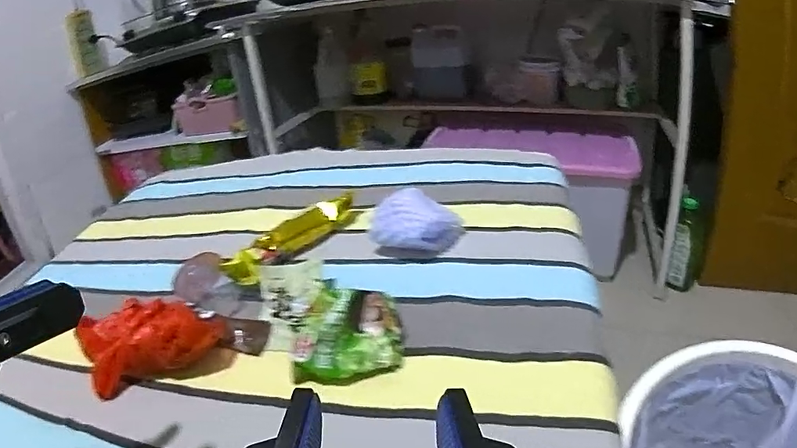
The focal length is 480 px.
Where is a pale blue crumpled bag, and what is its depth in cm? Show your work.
Pixel: (416, 219)
Edges: (377, 205), (445, 251)
Size in pixels = sqrt((445 - 377)^2 + (251 - 205)^2) = 82 px
Actual size ≈ 6.6 cm
Depth = focal length * actual size / size in pixels = 480 * 6.6 / 82 = 38.6 cm
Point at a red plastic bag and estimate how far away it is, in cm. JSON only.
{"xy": [152, 342], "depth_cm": 28.6}
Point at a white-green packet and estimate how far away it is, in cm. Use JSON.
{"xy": [288, 294], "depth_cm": 35.2}
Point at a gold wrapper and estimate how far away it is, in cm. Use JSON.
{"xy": [300, 230], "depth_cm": 42.2}
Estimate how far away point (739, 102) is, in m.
0.778
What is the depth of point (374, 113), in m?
1.431
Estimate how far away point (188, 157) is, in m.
1.387
